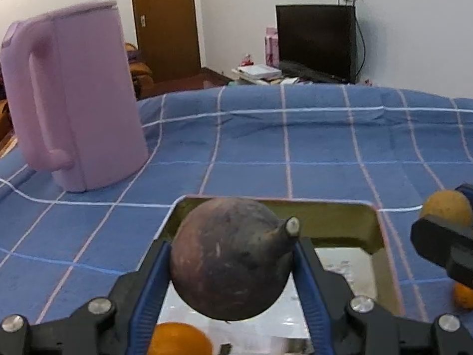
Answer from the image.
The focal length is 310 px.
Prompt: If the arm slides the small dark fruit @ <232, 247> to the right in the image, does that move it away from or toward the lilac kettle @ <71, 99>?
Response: away from

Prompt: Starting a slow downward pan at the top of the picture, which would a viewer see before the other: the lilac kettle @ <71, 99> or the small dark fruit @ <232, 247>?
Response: the lilac kettle

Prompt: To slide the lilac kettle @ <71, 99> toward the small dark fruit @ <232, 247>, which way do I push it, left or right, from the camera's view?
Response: right

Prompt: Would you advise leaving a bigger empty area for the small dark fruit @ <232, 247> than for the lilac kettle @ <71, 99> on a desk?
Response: no

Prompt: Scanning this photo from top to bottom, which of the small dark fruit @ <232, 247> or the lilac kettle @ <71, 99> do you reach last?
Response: the small dark fruit

